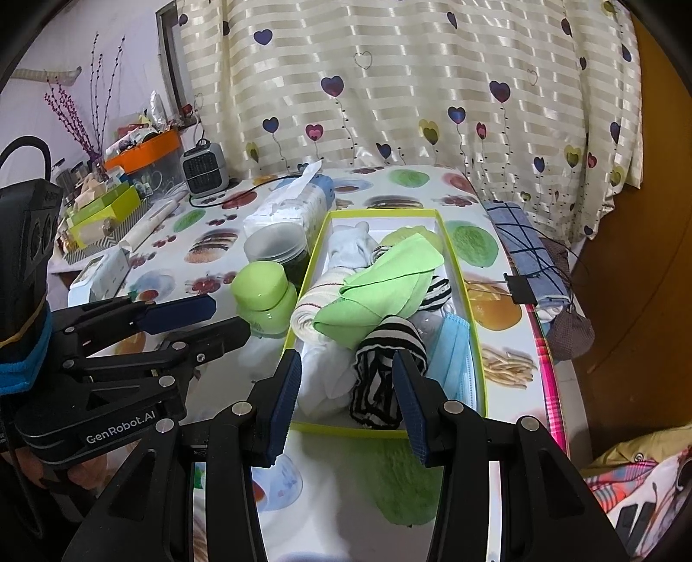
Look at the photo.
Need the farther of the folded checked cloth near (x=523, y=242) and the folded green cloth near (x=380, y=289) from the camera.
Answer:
the folded checked cloth
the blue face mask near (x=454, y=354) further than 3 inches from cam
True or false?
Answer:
true
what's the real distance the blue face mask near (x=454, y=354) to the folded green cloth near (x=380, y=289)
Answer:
2.9 inches
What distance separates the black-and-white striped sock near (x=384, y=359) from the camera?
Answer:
6.1 inches
